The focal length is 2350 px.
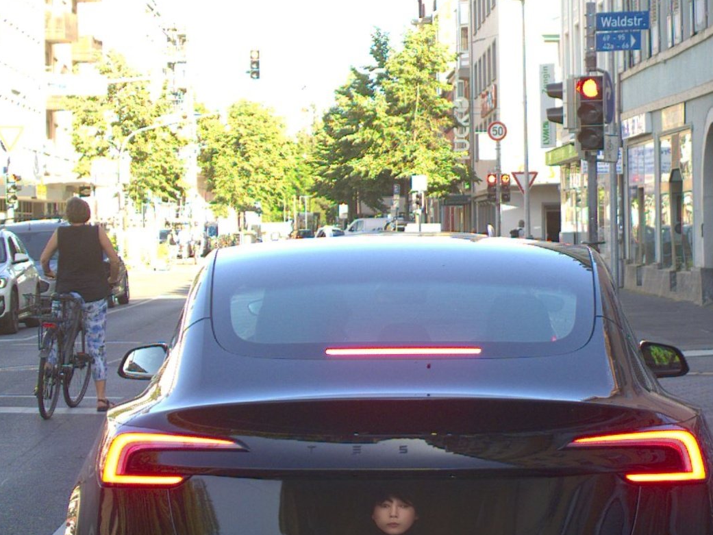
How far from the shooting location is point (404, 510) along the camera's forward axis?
226 inches

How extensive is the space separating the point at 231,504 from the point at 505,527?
673 millimetres

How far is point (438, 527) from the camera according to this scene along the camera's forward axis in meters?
5.77

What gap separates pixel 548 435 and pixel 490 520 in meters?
0.31

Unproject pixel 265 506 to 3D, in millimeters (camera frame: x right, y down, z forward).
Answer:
(-224, 586, 5798)

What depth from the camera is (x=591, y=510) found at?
576 centimetres

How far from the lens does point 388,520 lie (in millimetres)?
5723

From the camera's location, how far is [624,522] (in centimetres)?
566

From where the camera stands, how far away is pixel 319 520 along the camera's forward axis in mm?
5757

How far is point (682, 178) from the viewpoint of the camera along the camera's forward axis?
48.6 metres

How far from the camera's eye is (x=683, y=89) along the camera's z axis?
157 feet

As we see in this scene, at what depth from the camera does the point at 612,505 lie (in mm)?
5766

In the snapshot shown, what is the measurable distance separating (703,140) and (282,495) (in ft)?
134

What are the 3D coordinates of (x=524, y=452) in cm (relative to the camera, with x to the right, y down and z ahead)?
(41, 45, 575)

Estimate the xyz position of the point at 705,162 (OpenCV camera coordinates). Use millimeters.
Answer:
(6826, -2038, 45731)
